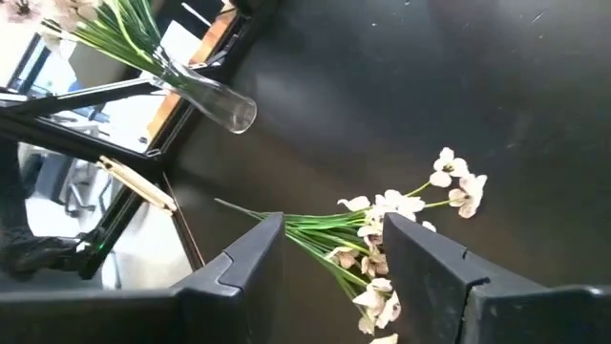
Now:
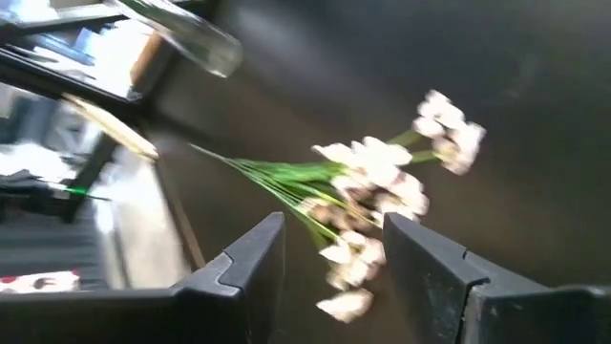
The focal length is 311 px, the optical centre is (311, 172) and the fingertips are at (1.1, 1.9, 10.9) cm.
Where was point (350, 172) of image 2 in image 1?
[371, 221]
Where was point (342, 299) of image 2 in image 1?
[372, 343]
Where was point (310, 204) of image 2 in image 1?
[333, 251]
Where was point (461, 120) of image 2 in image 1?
[467, 170]
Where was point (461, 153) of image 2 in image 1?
[468, 198]
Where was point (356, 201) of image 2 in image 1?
[377, 247]
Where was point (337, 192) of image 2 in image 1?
[360, 240]
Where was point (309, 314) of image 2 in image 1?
out of view
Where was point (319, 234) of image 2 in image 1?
[343, 279]
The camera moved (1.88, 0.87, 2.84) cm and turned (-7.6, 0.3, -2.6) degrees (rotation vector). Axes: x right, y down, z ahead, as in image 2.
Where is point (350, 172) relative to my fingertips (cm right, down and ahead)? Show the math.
In image 1: (371, 221)
Lens distortion: small
Without the rotation = (371, 221) rotated by (7.6, -0.3, 2.6) degrees = (367, 182)
Parallax in x = 367 - 350 = 17 px
Pixels from centre = 367 - 311 = 56 px
Depth = (focal length · move right - pixels from centre · move ahead) / parallax = (311 · 1.88 - 56 · 2.84) / 17 = (584.68 - 159.04) / 17 = 425.64 / 17 = 25.0 cm
Right of the camera = (x - centre x) · depth / focal length = (350 - 311) · 25.0 / 311 = 3.1 cm
Down from the camera = (y - centre y) · depth / focal length = (172 - 172) · 25.0 / 311 = 0.0 cm
From the fingertips = (right, down, depth) - fingertips = (3.1, 0.0, 25.0) - (1.1, 1.9, 10.9) = (2.0, -1.9, 14.1) cm
If I closed now, would that point be between the fingertips? no
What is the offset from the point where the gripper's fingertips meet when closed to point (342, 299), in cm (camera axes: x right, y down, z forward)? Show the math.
In image 1: (372, 343)
Lens distortion: small, but there's too little parallax to triangulate reliably
Depth ≈ 24.3 cm
Right of the camera = (x - centre x) · depth / focal length = (342 - 311) · 24.3 / 311 = 2.4 cm
Down from the camera = (y - centre y) · depth / focal length = (299 - 172) · 24.3 / 311 = 9.9 cm
From the fingertips = (right, down, depth) - fingertips = (2.4, 9.9, 24.3) - (1.1, 1.9, 10.9) = (1.3, 8.0, 13.4) cm
If I closed now, would that point be between the fingertips? no
